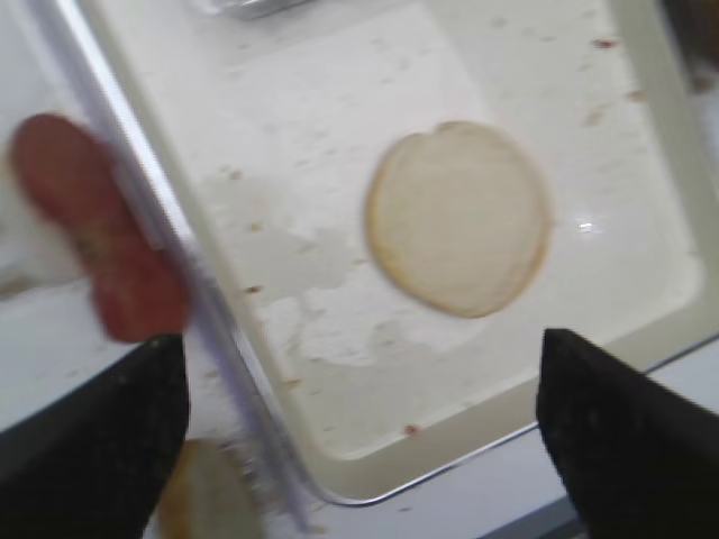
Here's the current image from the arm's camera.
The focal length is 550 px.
Q1. Relative to the hand, does the tray at (629,327) fall on the left or right?
A1. right

Q2. How far away from the viewer does the tray at (629,327) sit? In cm, please.
A2. approx. 29.7 centimetres

